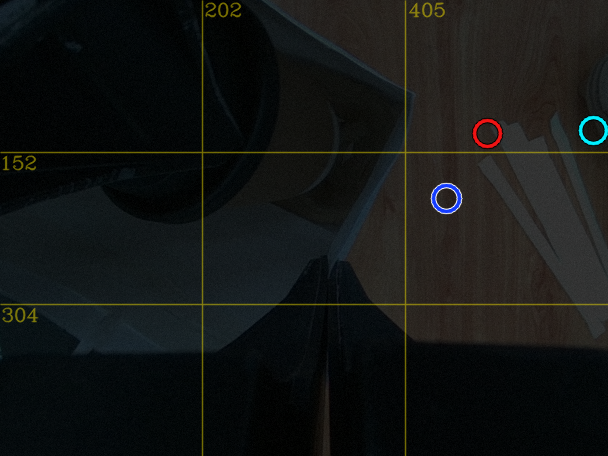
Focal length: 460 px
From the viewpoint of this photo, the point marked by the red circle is 43 cm away.
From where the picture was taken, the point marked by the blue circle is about 44 cm away.
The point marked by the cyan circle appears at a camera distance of 44 cm.
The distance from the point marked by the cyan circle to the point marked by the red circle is 11 cm.
